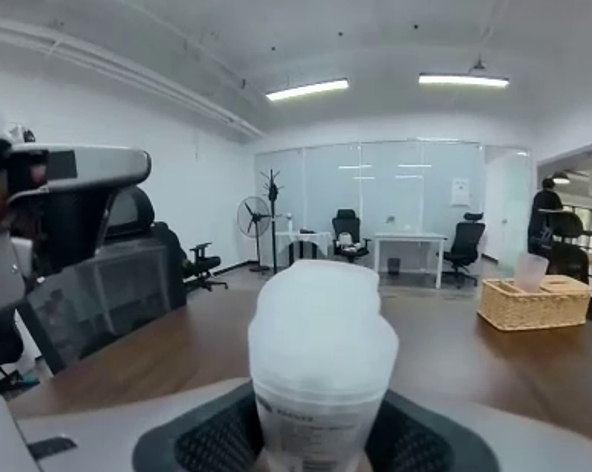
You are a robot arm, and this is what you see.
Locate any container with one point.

(320, 367)

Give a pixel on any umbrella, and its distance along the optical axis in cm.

No umbrella in view, so I can't say.

